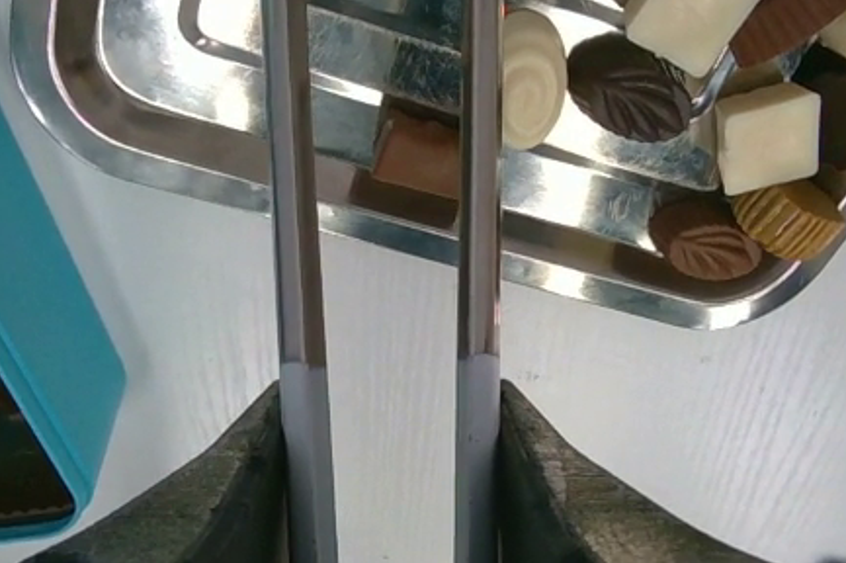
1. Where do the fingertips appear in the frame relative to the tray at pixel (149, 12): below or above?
Below.
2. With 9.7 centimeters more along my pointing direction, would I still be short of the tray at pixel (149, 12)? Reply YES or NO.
YES.
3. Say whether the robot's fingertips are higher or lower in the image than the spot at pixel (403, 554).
Higher.
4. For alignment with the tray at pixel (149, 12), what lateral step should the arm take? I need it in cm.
Left by 7 centimeters.
